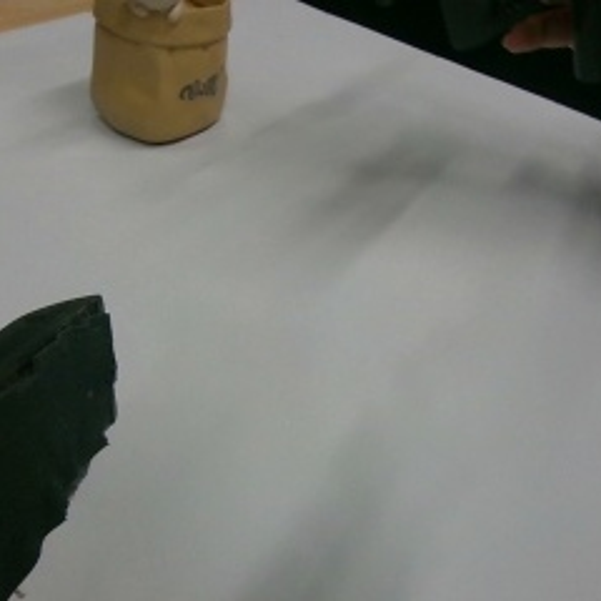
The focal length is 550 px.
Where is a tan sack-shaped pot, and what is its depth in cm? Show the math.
Location: (159, 81)
Opposite edges: (93, 71), (224, 71)
Apparent size = 224 - 93 = 131 px
True size: about 7.5 cm
Depth = focal length * true size / apparent size = 550 * 7.5 / 131 = 31.5 cm
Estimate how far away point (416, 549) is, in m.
0.191
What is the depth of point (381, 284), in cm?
28.6
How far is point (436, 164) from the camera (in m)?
0.391
